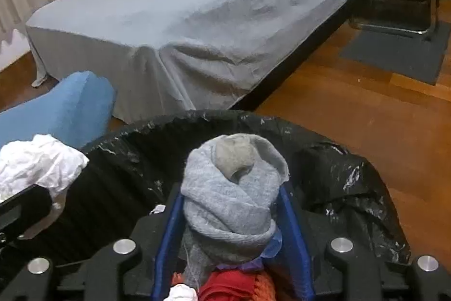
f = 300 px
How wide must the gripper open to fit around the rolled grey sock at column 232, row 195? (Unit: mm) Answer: 36
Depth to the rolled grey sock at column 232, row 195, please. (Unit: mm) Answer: 104
